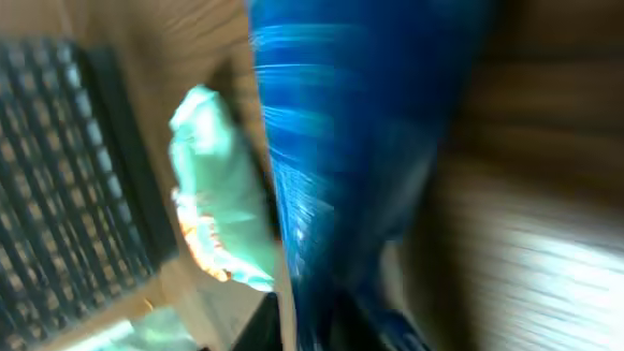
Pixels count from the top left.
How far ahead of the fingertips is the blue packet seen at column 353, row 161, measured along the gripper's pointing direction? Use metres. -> 0.007 metres
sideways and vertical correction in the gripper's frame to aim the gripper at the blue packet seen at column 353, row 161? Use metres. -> 0.014 metres right, then 0.043 metres up
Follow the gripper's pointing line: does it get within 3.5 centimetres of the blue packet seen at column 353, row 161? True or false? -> false
